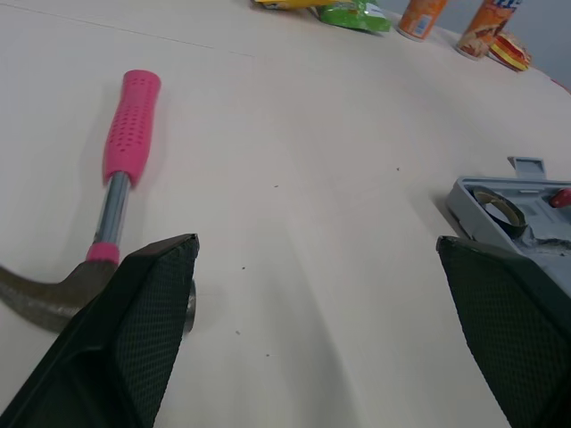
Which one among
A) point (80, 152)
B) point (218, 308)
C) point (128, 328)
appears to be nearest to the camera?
point (128, 328)

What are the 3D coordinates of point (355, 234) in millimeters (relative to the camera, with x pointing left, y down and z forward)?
(-37, 10, 199)

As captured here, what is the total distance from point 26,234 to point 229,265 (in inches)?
3.34

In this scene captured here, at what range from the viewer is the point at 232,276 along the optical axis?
15.6 centimetres

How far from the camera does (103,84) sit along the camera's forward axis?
0.231m

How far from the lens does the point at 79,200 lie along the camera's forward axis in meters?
0.163

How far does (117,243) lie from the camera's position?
0.459 feet

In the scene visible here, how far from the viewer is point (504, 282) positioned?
71 millimetres

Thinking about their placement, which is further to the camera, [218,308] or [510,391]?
[218,308]

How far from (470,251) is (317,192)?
0.135 m

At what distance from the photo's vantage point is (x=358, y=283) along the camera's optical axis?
0.572ft

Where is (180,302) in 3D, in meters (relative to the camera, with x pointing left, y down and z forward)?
(0.027, 0.022, 0.088)

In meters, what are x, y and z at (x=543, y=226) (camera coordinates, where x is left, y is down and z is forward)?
(-0.184, 0.007, 0.251)

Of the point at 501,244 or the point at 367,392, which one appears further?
the point at 501,244

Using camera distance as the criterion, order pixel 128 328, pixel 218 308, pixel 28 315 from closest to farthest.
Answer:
pixel 128 328
pixel 28 315
pixel 218 308

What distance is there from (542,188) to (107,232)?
1.039 ft

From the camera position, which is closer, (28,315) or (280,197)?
(28,315)

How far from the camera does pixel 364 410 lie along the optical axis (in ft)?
0.432

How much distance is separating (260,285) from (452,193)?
0.521 ft

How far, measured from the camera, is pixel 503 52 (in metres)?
0.668

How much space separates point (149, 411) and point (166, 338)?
0.015 m

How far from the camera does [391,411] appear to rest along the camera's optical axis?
0.438 feet

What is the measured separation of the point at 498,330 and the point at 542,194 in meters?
0.275
